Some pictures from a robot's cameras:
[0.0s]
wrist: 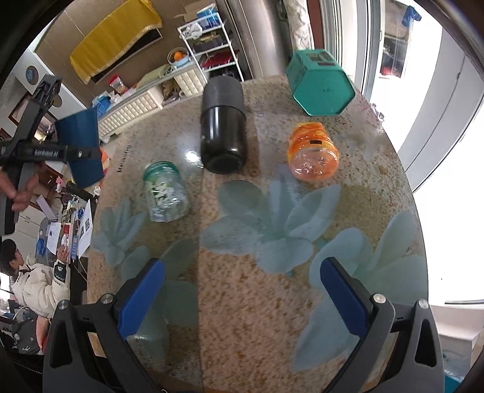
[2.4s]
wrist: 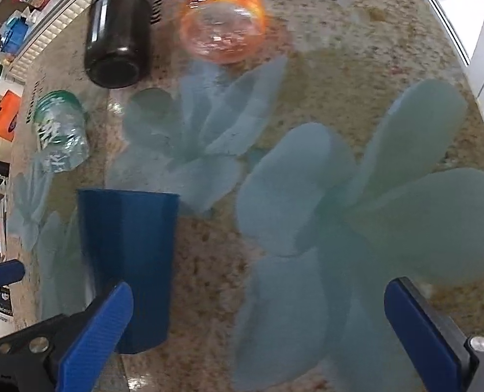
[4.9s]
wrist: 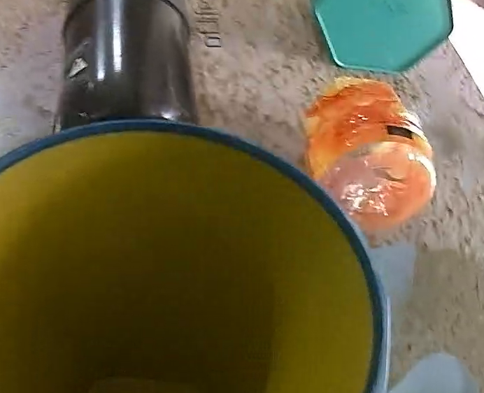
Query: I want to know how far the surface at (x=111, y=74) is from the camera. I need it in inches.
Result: 7.2 inches
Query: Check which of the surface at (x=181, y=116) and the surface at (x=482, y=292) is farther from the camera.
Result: The surface at (x=482, y=292)
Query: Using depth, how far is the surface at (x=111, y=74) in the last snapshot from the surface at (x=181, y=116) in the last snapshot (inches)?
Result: 1.5 inches
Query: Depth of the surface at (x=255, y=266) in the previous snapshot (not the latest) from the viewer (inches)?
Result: 8.0 inches
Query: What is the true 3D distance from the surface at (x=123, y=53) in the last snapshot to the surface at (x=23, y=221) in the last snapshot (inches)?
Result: 5.3 inches
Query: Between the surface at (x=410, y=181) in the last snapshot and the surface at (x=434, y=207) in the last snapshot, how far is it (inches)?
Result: 2.7 inches
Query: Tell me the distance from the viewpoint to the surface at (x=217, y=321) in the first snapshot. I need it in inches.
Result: 8.3 inches
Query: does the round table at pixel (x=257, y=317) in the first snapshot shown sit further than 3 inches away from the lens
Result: Yep
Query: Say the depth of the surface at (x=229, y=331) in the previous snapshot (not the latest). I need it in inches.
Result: 8.0 inches
